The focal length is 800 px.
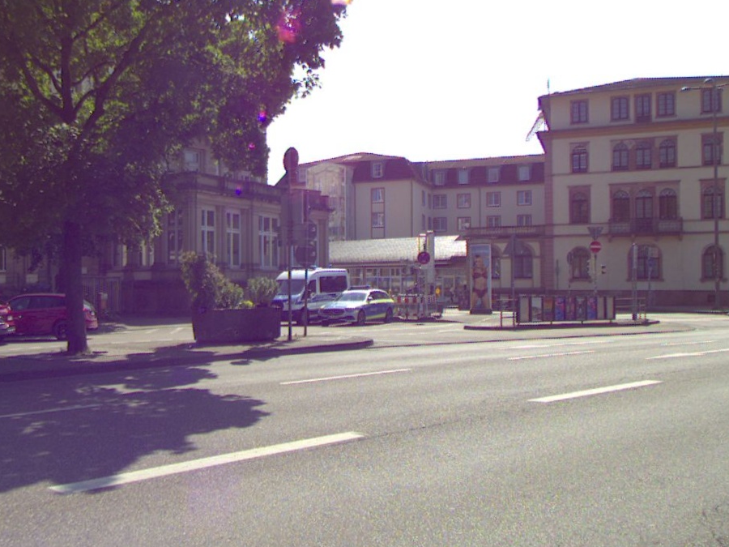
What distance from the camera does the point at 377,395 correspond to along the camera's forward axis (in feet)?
33.8

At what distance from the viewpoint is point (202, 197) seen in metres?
40.1

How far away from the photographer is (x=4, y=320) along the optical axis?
70.2 ft

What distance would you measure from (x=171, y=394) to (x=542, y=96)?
60.3 m

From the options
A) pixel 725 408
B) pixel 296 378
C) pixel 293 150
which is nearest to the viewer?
pixel 725 408

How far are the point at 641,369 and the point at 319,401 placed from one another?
642 centimetres

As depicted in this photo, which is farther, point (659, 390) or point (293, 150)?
point (293, 150)

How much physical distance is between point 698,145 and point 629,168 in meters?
4.61

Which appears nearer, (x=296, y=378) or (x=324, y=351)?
(x=296, y=378)

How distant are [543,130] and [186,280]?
51.8 meters

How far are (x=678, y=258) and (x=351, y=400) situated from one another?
192 ft

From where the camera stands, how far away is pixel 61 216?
15220 millimetres

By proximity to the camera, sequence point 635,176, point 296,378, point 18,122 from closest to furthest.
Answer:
point 296,378 < point 18,122 < point 635,176

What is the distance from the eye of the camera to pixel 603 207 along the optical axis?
65227mm

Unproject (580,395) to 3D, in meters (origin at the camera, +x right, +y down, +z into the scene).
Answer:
(2.55, 1.43, 10.53)

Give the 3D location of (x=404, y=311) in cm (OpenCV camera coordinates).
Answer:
(169, 167, 3792)

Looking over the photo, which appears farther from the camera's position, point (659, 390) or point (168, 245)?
point (168, 245)

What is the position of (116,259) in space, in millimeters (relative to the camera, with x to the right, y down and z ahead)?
(-13972, -738, 43740)

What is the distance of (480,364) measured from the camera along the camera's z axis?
14.6m

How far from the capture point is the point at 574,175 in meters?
65.8

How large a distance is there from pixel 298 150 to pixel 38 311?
1049 centimetres

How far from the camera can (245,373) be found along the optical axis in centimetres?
1272

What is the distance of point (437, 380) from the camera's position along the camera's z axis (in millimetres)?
12110
